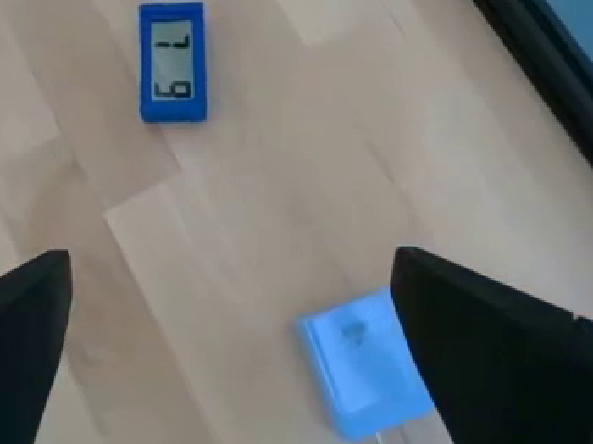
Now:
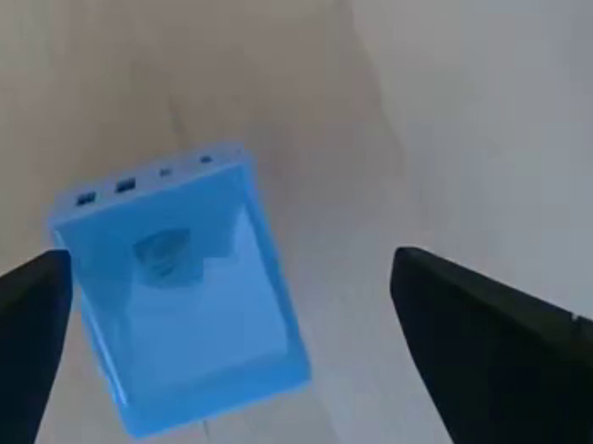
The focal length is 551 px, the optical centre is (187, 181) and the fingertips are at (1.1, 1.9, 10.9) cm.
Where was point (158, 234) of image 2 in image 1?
[353, 324]
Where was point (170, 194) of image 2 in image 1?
[358, 305]
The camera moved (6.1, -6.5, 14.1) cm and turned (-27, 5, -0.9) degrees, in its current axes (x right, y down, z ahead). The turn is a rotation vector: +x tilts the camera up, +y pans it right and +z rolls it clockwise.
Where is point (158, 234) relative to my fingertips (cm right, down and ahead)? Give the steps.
Match in image 1: (353, 324)
Lens distortion: small
Corrected for the turn = (353, 324) rotated by (27, -5, 0.9) degrees = (300, 61)
Disparity in y = 61 - 234 = -173 px
Pixels from centre = 61 - 181 = -120 px
Depth = (focal length * move down - pixels from centre * move ahead) / disparity = (551 * (-6.5) - (-120) * 14.1) / (-173) = (-3581.5 - (-1692)) / (-173) = -1889.5 / (-173) = 10.9 cm
Right of the camera = (x - centre x) * depth / focal length = (158 - 187) * 10.9 / 551 = -0.6 cm
Down from the camera = (y - centre y) * depth / focal length = (234 - 181) * 10.9 / 551 = 1.0 cm
Offset = (right, down, depth) - fingertips = (-0.6, 1.0, 10.9) - (1.1, 1.9, 10.9) = (-1.7, -0.9, 0.0) cm
Between the fingers? yes
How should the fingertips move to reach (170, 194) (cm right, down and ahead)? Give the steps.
Match in image 1: (358, 305)
Lens distortion: small
Corrected for the turn = (358, 305) rotated by (27, -5, 0.9) degrees = (307, 43)
Disparity in y = 43 - 194 = -151 px
Pixels from centre = 43 - 181 = -138 px
Depth = (focal length * move down - pixels from centre * move ahead) / disparity = (551 * (-6.5) - (-138) * 14.1) / (-151) = (-3581.5 - (-1945.8)) / (-151) = -1635.7 / (-151) = 10.8 cm
Right of the camera = (x - centre x) * depth / focal length = (170 - 187) * 10.8 / 551 = -0.3 cm
Down from the camera = (y - centre y) * depth / focal length = (194 - 181) * 10.8 / 551 = 0.3 cm
Offset = (right, down, depth) - fingertips = (-0.3, 0.3, 10.8) - (1.1, 1.9, 10.9) = (-1.4, -1.6, -0.1) cm
Between the fingers? maybe
